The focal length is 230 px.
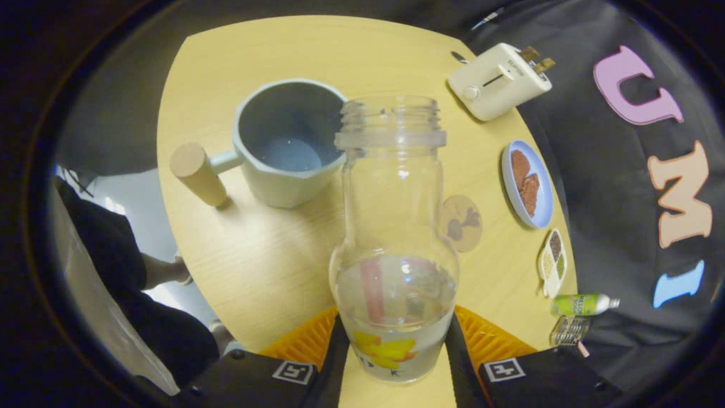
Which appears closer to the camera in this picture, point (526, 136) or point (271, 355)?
point (271, 355)

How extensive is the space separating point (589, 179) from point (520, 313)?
556mm

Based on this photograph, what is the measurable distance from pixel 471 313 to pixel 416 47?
555mm

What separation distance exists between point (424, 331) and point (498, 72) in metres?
0.41

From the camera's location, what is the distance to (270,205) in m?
0.22

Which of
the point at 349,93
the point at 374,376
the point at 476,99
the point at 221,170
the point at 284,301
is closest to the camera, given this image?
the point at 374,376

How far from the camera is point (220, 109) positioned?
0.737 ft

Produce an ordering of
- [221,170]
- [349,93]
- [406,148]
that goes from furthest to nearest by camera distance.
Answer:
1. [349,93]
2. [221,170]
3. [406,148]

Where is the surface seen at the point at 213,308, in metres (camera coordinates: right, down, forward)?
(-0.162, 0.116, 0.180)

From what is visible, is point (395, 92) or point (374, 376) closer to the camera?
point (374, 376)

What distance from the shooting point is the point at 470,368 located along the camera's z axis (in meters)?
0.06

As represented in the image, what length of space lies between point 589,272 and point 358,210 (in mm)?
906

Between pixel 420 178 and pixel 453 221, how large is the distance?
9.52 inches

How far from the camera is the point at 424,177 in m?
0.08

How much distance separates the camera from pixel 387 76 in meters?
0.33

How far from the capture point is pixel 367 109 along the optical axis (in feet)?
0.25

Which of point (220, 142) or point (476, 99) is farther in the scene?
point (476, 99)

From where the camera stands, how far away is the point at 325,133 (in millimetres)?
205

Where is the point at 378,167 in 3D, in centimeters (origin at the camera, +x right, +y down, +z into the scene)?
(0.5, -1.4, 7.9)

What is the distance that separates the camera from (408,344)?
0.09m

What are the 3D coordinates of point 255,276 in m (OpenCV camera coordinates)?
(-0.108, 0.079, 0.202)

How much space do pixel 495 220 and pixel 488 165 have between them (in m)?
0.11

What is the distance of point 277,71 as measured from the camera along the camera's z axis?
265mm
